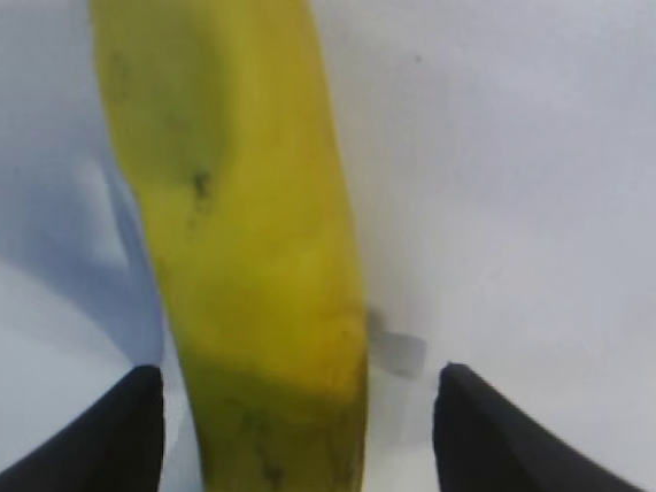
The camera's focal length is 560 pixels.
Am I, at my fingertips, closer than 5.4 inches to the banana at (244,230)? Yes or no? Yes
